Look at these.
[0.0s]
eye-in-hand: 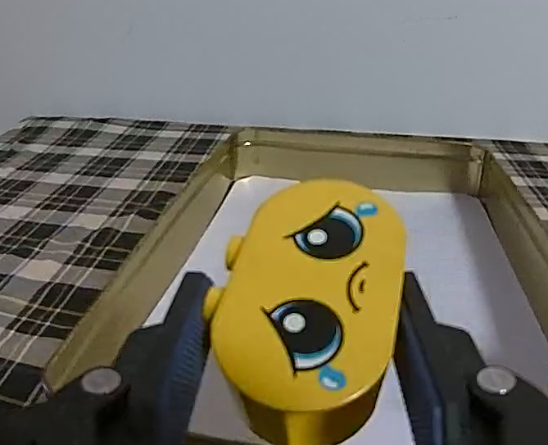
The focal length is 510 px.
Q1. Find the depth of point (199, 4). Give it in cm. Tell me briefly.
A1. 50.0 cm or so.

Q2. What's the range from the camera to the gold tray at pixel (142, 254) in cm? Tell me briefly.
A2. Maybe 21.7 cm.

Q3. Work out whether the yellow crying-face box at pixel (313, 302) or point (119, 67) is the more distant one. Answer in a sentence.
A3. My answer is point (119, 67).

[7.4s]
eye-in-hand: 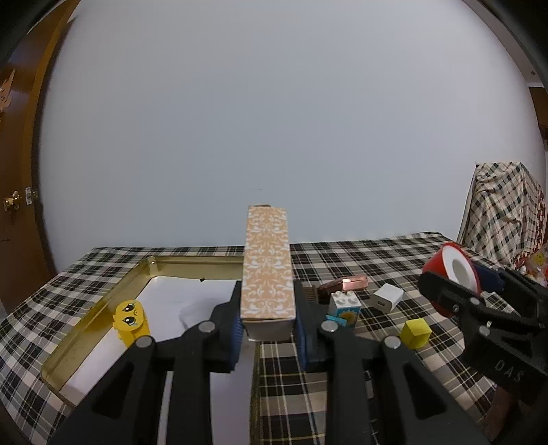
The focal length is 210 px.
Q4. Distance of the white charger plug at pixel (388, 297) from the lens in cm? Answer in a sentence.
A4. The camera is 24.5 cm from the white charger plug at pixel (388, 297).

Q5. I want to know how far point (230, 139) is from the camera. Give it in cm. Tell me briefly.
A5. 43.4 cm, roughly.

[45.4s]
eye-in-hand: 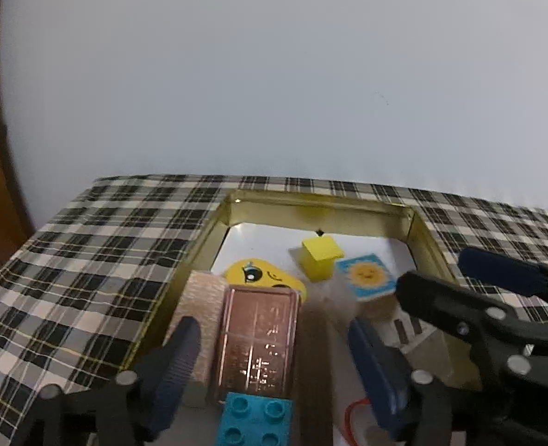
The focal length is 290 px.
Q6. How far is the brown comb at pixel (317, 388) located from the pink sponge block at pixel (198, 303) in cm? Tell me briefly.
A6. About 8.9 cm.

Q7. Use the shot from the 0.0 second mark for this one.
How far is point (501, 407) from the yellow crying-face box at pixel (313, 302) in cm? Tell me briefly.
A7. About 3.9 cm, straight-line.

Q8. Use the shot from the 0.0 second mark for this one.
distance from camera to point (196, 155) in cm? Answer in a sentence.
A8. The depth is 46.4 cm.

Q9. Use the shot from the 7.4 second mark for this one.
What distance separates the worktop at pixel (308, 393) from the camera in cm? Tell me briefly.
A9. 14.3 cm from the camera.

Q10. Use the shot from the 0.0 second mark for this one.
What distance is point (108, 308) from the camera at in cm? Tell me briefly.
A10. Close to 18.6 cm.

